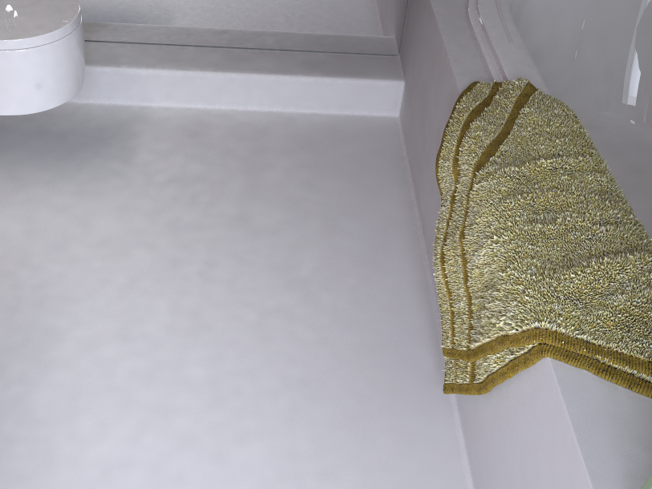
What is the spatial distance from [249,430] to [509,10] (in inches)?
48.5

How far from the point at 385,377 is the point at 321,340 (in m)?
0.17

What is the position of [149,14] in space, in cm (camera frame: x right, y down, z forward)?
(-56, -73, 224)

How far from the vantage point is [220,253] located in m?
1.79

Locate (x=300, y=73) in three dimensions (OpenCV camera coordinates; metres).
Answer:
(-0.08, -0.54, 2.25)

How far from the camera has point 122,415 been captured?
4.64 ft

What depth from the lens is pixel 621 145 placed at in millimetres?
2169

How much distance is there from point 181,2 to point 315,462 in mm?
1517

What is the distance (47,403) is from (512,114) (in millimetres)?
1105

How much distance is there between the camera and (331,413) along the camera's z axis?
1461 millimetres

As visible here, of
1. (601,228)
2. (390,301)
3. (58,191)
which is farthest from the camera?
(58,191)

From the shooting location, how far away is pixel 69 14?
5.75 feet

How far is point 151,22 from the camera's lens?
226 cm

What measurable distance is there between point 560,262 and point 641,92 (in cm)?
130

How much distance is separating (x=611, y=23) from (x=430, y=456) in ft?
4.78

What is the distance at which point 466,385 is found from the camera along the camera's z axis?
132 cm

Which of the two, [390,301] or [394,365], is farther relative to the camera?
[390,301]

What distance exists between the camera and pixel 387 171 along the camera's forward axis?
6.92ft

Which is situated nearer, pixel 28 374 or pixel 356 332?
pixel 28 374

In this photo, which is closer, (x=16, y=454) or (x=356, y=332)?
(x=16, y=454)

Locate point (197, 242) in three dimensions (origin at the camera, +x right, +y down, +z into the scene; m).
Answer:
(-0.33, -0.01, 1.81)

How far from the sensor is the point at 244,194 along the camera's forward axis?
1.97 meters

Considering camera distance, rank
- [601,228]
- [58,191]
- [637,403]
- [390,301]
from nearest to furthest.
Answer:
[637,403] < [601,228] < [390,301] < [58,191]
